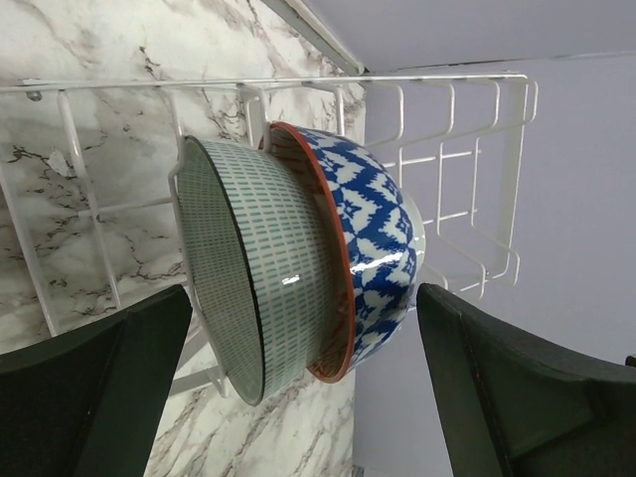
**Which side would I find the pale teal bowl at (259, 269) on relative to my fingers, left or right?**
left

